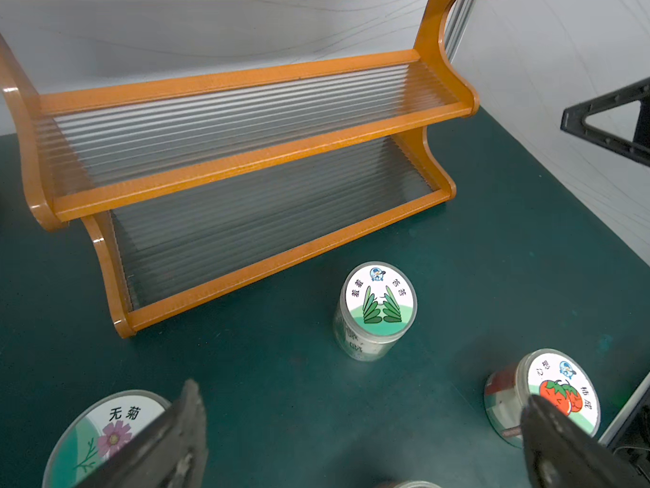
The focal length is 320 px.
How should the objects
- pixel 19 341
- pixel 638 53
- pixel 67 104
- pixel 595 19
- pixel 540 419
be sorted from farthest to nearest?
1. pixel 595 19
2. pixel 638 53
3. pixel 19 341
4. pixel 67 104
5. pixel 540 419

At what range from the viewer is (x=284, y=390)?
36.9cm

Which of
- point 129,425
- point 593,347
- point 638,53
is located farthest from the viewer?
point 638,53

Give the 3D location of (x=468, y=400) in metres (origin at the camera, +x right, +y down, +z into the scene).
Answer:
(0.177, 0.178, 0.378)

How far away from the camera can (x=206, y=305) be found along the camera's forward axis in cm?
40.9

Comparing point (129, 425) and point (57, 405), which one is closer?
point (129, 425)

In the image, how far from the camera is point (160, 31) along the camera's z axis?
50.9 cm

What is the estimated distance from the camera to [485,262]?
19.01 inches

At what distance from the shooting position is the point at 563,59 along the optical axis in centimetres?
56.5

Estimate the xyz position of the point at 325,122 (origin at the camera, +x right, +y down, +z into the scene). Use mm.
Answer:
(2, -137, 384)

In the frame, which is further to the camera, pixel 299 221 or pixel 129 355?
pixel 299 221

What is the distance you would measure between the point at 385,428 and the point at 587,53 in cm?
69.4

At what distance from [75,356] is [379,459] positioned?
33.1cm

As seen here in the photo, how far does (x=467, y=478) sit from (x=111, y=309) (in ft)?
1.34

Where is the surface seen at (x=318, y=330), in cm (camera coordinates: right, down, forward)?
(-0.6, 10.0, 40.6)

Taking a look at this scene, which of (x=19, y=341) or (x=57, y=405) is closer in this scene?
(x=57, y=405)

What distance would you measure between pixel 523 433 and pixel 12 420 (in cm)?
43.4

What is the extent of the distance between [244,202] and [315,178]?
0.12m

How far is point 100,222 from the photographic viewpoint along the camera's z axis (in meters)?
0.39

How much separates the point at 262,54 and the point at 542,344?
0.65m

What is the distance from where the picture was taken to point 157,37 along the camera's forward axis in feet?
1.68

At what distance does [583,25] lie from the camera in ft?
1.70

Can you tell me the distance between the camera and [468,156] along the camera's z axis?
0.61 metres
